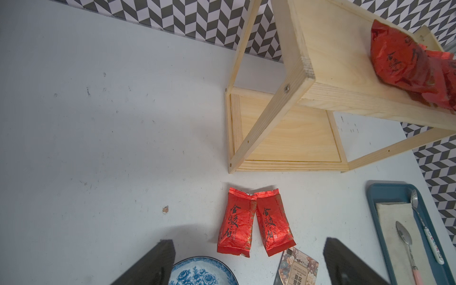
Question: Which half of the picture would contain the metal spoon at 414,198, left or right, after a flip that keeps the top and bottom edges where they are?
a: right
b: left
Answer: b: left

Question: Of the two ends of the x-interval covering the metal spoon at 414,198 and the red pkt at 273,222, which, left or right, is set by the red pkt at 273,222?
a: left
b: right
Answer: a: left

